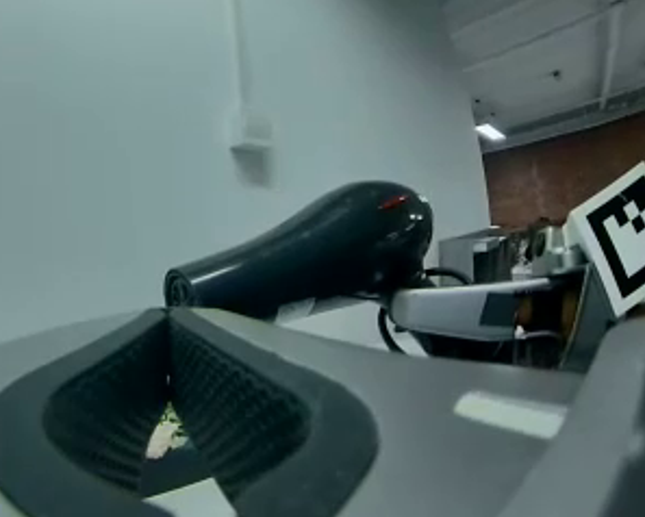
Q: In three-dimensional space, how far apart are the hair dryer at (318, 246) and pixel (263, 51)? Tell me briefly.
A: My estimate is 707 mm.
